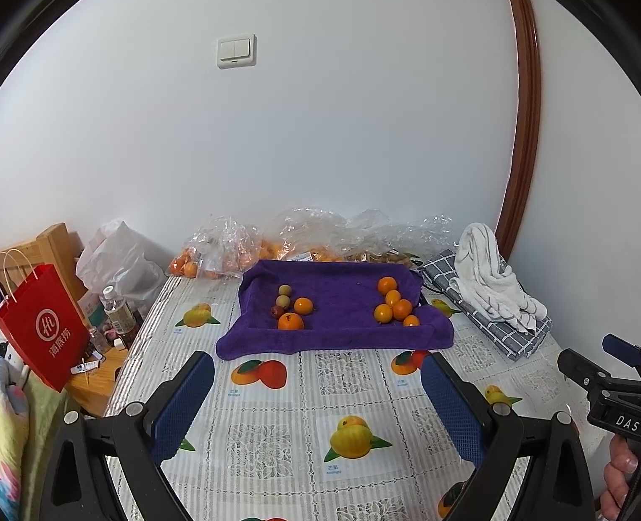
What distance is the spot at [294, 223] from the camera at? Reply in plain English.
Looking through the camera, the spot at [294, 223] is about 59.4 cm away.

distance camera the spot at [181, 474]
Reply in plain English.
The spot at [181, 474] appears at a camera distance of 19.0 cm.

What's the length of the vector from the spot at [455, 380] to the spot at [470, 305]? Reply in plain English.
The direct distance between the spot at [455, 380] and the spot at [470, 305] works out to 46.2 cm.

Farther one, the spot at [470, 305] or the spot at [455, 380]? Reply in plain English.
As for the spot at [470, 305] and the spot at [455, 380], the farther away is the spot at [470, 305].

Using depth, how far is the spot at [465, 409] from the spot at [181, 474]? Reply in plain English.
A straight line from the spot at [465, 409] to the spot at [181, 474] would be 31.8 cm long.

